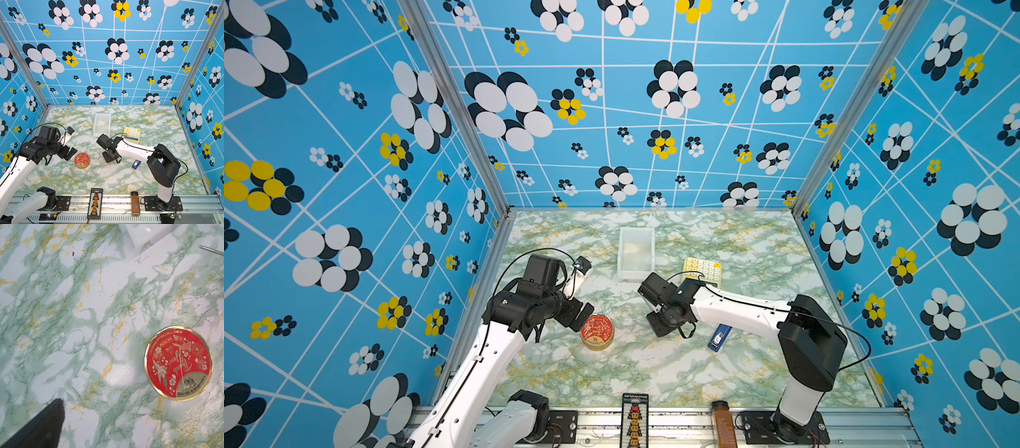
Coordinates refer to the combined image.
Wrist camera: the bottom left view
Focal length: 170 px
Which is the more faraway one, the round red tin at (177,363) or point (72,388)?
Point (72,388)
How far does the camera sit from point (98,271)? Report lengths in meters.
~0.309 meters
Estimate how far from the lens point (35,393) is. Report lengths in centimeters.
~32.9 centimeters
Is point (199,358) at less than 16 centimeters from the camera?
No
